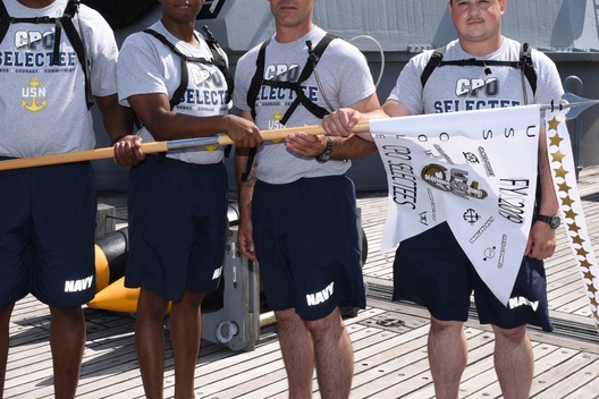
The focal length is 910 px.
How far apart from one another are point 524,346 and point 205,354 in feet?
6.51

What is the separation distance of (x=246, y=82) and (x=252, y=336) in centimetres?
180

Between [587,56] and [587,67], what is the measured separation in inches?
15.8

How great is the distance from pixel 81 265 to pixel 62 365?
1.34 ft

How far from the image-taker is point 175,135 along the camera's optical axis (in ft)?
10.4

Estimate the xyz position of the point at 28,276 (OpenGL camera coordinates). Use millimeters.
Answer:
(-1004, -284, -3333)

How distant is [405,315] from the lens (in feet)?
18.2

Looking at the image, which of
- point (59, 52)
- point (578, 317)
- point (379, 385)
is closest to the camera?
point (59, 52)

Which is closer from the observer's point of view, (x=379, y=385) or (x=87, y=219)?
(x=87, y=219)

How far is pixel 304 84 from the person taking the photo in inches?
128

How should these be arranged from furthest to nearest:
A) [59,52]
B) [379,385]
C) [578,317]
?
[578,317], [379,385], [59,52]

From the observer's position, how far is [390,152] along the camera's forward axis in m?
3.32

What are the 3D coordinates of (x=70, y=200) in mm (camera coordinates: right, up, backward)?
(-834, -2, -3272)

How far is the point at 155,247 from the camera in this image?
331cm

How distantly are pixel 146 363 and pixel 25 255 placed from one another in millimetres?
604

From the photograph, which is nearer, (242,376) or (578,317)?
(242,376)

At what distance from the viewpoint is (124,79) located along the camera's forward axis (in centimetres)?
327

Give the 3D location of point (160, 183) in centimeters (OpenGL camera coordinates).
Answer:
(-51, 6, -330)

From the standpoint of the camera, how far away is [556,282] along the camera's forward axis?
6409mm

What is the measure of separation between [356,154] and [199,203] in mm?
604

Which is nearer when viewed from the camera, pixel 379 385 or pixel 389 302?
pixel 379 385

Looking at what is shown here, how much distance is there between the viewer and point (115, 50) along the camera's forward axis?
3.45m

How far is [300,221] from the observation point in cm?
328
